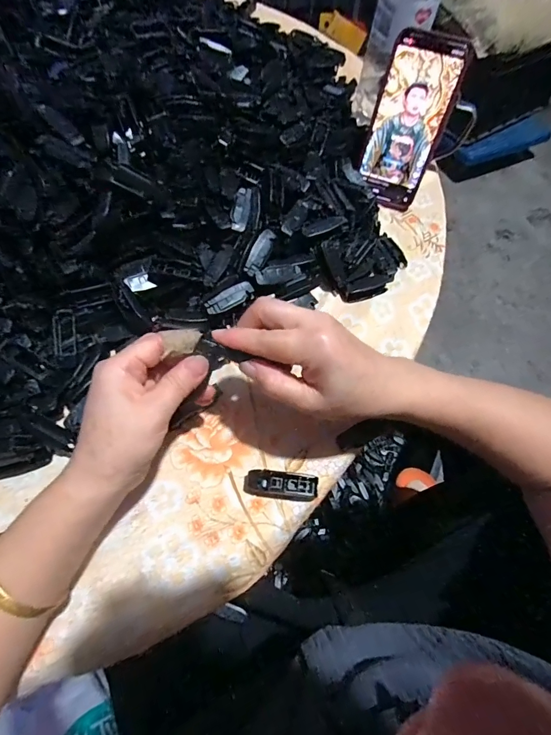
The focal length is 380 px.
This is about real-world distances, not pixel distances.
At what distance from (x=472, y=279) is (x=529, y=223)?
0.322m

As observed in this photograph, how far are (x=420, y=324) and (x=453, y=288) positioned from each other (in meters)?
1.207

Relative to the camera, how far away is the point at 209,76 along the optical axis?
403 mm

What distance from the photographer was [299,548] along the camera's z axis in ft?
3.164

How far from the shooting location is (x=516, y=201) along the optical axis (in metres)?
1.476

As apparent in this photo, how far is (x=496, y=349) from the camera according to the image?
1.255 meters

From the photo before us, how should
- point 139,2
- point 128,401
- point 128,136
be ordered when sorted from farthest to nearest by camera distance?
1. point 139,2
2. point 128,136
3. point 128,401

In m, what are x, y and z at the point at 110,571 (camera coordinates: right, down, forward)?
(-0.121, 0.151, 0.281)

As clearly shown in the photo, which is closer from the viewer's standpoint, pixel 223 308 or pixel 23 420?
pixel 23 420

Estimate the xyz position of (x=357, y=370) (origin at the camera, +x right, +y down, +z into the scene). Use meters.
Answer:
(0.053, 0.002, 0.243)

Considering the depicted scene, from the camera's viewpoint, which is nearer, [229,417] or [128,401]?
[128,401]

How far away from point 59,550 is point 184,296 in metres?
0.235

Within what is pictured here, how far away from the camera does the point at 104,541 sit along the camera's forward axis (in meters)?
0.288

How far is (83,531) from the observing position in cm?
23.0

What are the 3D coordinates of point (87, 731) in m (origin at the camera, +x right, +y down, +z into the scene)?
(-0.278, 0.537, 0.562)

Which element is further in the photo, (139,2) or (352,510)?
(352,510)

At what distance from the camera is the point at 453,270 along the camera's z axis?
1.509 metres

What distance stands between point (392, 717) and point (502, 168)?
1.813 metres

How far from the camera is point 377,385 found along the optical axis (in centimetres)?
24.9

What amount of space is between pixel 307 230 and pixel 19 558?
348mm

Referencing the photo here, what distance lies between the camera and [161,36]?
0.433 metres

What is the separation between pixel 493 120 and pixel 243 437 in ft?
5.303

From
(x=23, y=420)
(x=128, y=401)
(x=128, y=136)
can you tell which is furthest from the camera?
(x=128, y=136)
